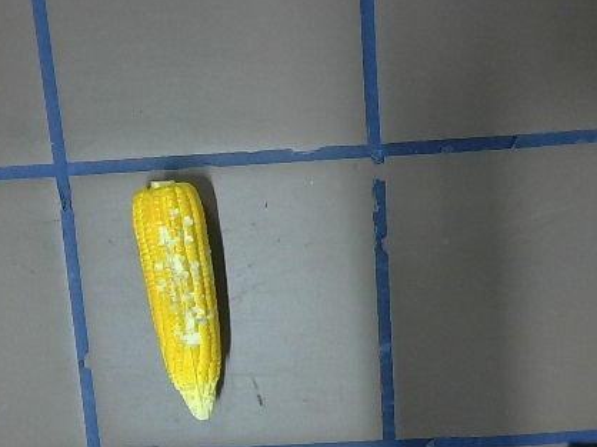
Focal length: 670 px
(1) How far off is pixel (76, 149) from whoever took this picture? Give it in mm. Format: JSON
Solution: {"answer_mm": 500}
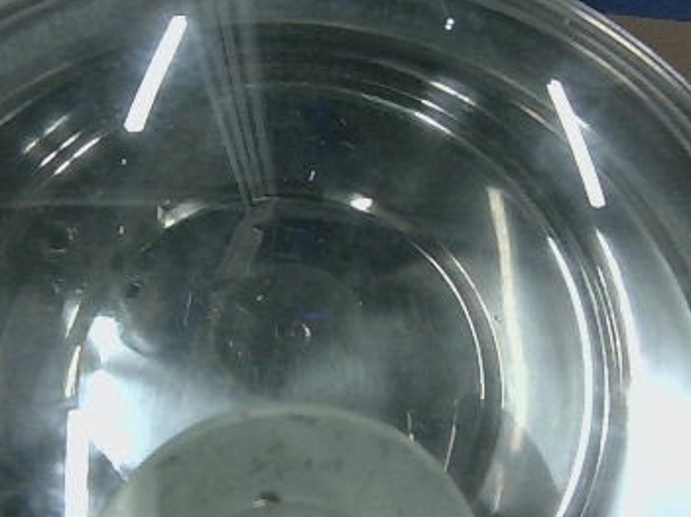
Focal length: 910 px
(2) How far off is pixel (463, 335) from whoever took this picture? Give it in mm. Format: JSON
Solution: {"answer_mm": 261}
